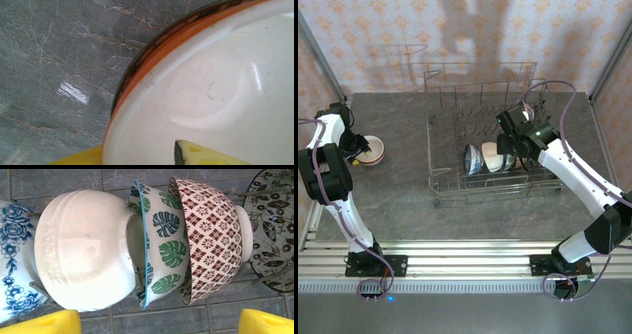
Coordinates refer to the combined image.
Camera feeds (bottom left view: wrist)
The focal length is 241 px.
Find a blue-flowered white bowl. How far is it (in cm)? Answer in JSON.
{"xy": [3, 263], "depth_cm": 18.2}
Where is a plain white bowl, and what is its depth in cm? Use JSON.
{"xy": [86, 258], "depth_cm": 18.0}
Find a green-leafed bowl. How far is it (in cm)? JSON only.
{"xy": [163, 250], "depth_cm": 18.2}
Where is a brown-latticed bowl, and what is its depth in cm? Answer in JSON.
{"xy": [209, 245], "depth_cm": 17.1}
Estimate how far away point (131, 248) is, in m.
0.19
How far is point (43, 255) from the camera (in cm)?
18.0
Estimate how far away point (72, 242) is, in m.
0.18
